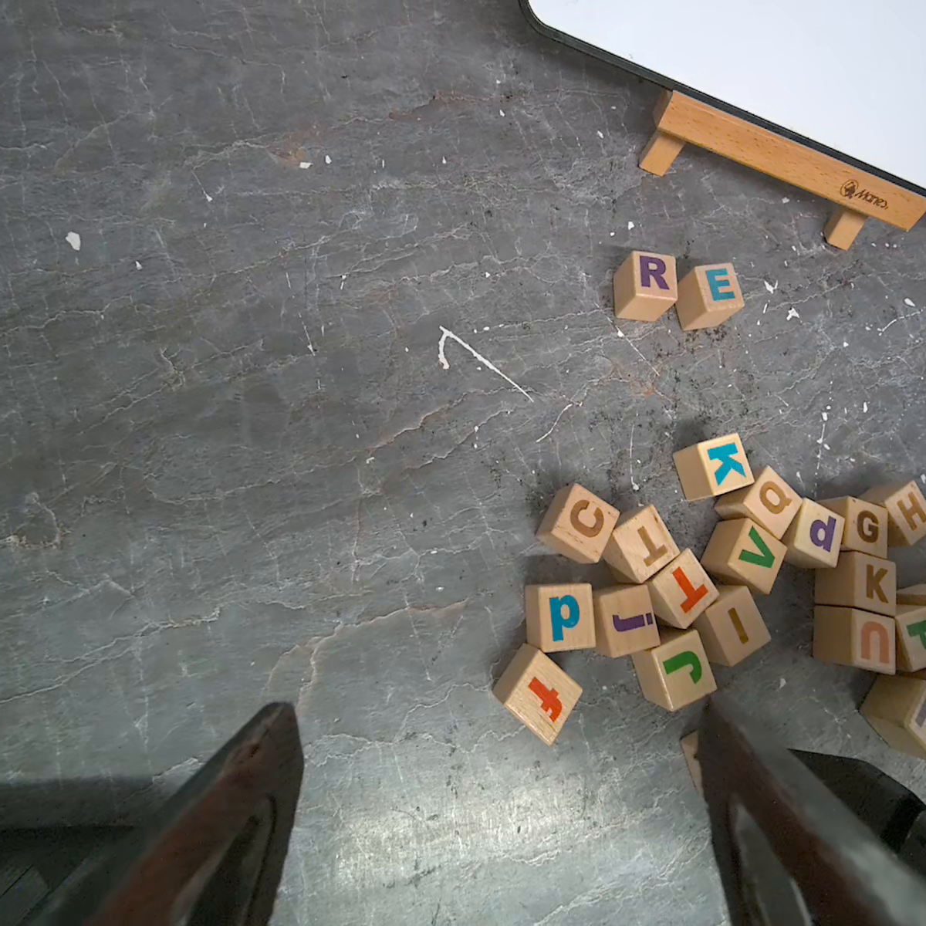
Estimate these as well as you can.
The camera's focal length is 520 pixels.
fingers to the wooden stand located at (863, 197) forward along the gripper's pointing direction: 0.314 m.
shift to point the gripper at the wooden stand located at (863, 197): Right 0.243 m, up 0.069 m.
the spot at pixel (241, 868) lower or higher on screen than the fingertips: Lower.
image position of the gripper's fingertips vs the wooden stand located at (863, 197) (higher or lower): Lower.
